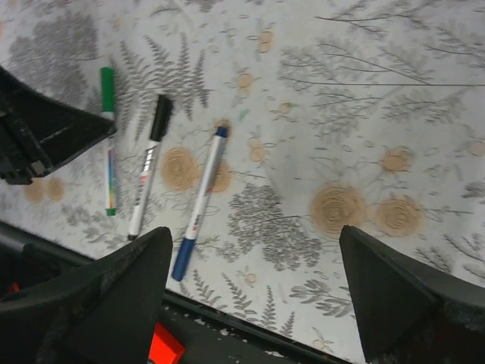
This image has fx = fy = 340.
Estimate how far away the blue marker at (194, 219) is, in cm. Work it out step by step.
Physical size ≈ 14.1 cm
Edges: (176, 279), (224, 127)
Size in pixels = √((224 − 176)² + (279 − 127)²) = 159 px
Depth = focal length × physical size ÷ size in pixels = 340 × 14.1 ÷ 159 = 30.2 cm
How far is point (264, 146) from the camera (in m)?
0.27
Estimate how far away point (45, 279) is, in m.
0.39
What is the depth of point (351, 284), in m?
0.14
